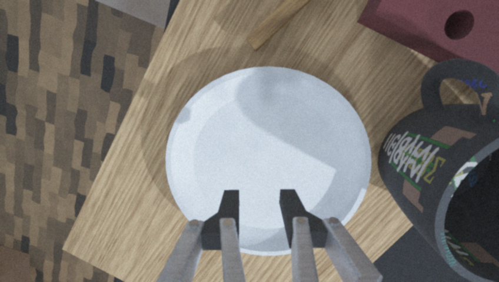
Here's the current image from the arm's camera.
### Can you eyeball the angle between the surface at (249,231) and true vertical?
61 deg

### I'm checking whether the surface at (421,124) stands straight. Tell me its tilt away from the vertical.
7 deg

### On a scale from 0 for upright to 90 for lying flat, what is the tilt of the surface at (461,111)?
5 deg

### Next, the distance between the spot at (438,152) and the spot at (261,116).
107 mm

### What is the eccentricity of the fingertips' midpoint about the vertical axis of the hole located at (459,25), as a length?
145 mm

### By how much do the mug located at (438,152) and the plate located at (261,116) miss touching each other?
9 mm

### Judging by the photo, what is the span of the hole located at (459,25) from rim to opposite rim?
16 mm

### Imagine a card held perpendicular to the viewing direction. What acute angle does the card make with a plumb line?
73 deg

